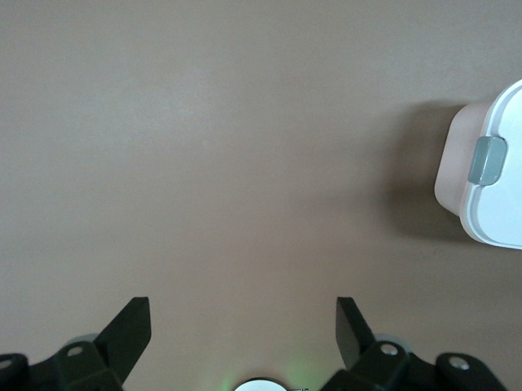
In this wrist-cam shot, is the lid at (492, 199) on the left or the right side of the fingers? right
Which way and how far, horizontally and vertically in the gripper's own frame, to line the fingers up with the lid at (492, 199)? 32.8 cm right, 3.7 cm up
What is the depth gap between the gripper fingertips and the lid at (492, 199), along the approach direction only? 27.7 cm
